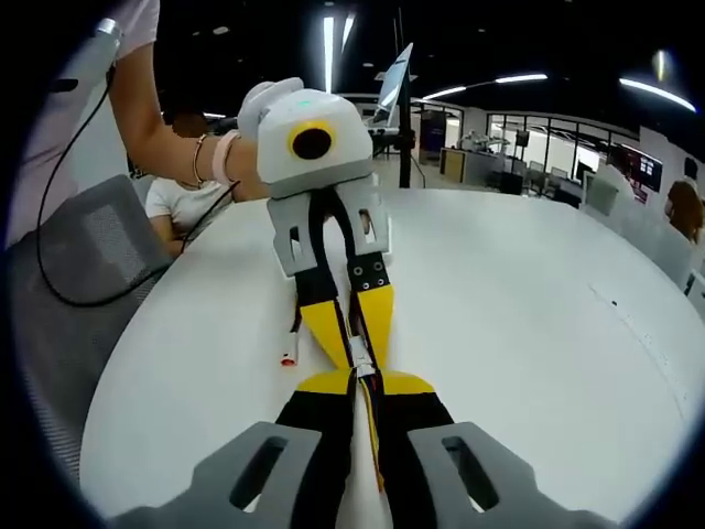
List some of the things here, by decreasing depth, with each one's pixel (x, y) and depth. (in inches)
computer monitor: [522, 138]; 125.5 in
pink wristband: [221, 149]; 7.2 in

